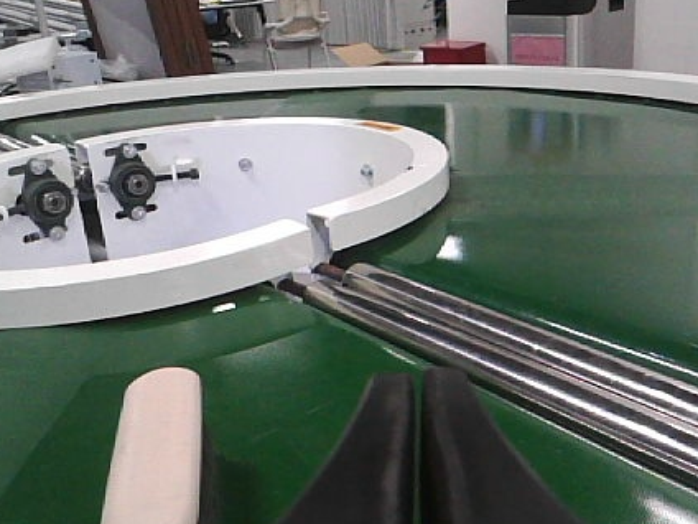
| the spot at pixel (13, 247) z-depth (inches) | 42 |
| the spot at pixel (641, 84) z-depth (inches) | 53 |
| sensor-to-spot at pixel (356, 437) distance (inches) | 4 |
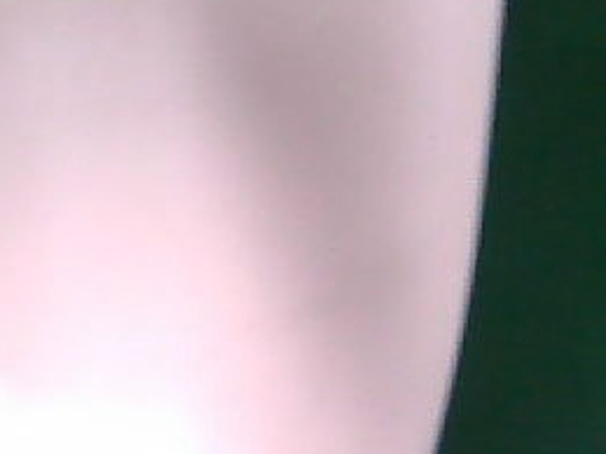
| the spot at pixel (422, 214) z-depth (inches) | 3 |
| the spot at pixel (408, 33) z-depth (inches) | 3 |
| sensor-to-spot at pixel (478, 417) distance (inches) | 7 |
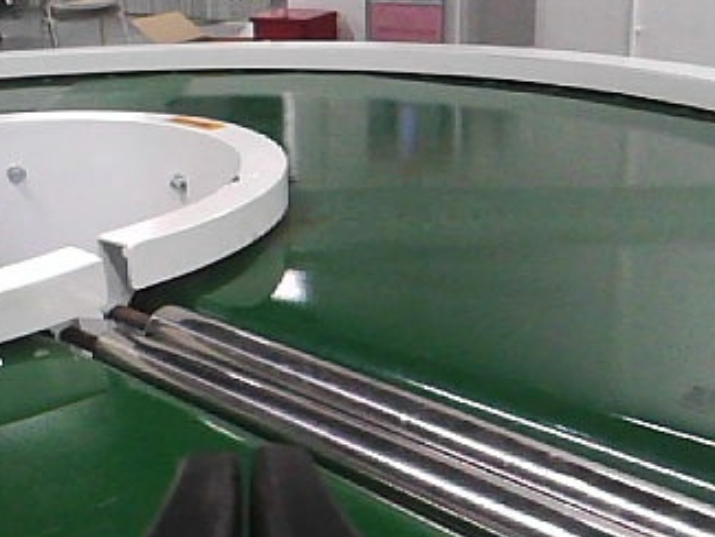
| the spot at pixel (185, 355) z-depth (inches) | 25 |
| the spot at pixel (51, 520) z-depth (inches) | 18 |
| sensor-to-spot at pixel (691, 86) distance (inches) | 49 |
